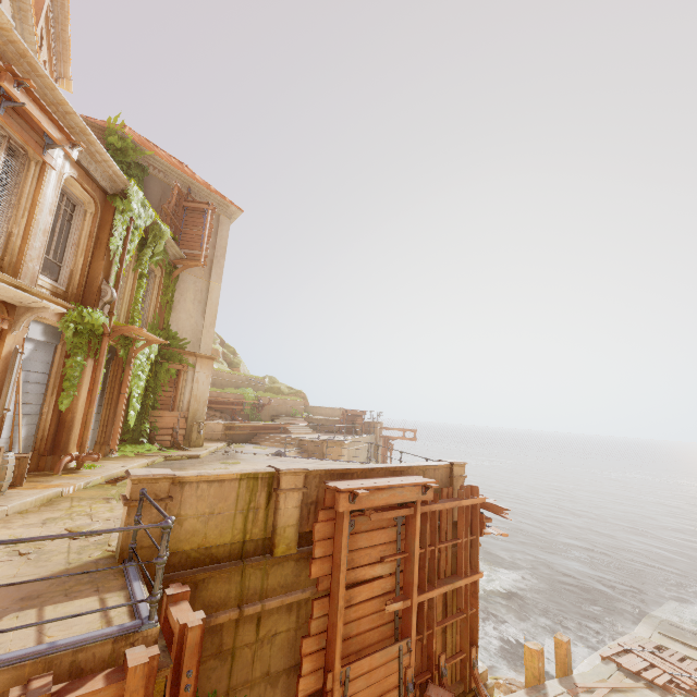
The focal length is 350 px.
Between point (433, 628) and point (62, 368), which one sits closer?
point (433, 628)

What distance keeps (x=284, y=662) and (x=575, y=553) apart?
32338 mm

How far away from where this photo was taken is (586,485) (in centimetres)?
6600

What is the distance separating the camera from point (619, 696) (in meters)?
10.4

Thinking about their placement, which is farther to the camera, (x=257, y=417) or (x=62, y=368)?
(x=257, y=417)

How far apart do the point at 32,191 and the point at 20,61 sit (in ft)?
8.51

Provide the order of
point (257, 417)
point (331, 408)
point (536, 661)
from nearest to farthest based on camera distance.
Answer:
point (536, 661) < point (257, 417) < point (331, 408)

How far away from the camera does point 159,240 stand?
46.6ft

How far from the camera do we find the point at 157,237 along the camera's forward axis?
14.0 meters

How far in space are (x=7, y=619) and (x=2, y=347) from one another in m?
6.74

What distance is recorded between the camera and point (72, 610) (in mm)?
3742

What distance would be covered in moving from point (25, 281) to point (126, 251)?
361cm

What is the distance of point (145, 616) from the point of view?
3629 mm

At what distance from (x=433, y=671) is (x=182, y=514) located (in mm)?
6904

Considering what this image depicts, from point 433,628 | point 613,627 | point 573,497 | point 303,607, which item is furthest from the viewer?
point 573,497

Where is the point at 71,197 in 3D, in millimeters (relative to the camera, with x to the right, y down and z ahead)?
(-8090, -4403, 10172)

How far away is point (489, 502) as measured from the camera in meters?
10.1

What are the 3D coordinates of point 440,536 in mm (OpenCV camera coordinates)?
(2319, 4734, 8781)

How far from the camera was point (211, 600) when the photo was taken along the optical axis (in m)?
5.54

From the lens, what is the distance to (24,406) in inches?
352

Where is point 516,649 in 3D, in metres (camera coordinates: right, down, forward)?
(7.47, 13.37, 15.47)

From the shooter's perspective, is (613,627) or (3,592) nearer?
(3,592)

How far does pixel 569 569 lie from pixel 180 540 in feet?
100
